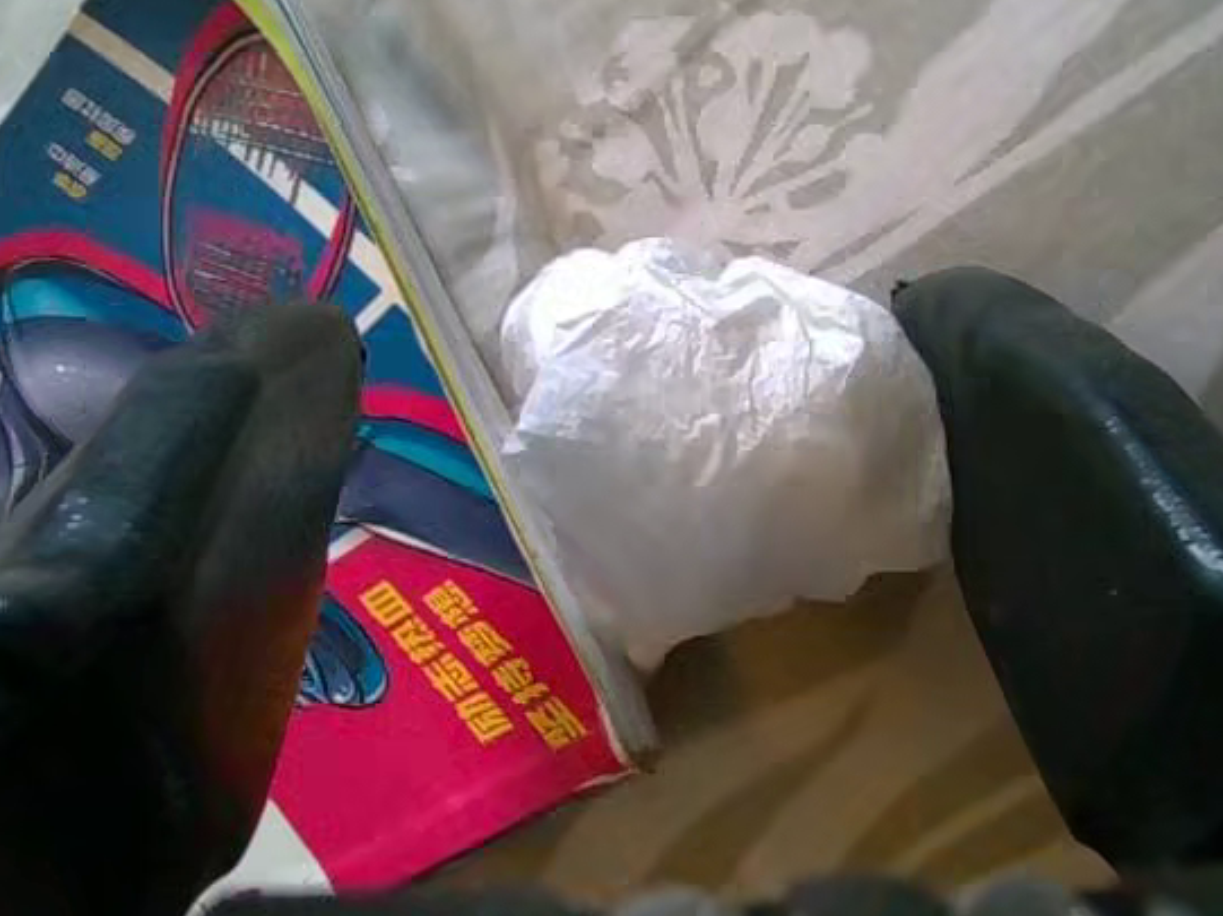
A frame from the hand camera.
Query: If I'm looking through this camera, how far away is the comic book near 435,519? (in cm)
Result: 12 cm
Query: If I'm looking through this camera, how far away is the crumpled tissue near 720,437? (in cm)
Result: 8 cm
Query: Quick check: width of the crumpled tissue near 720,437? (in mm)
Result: 40 mm
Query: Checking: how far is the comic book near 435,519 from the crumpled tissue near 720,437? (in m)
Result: 0.05 m
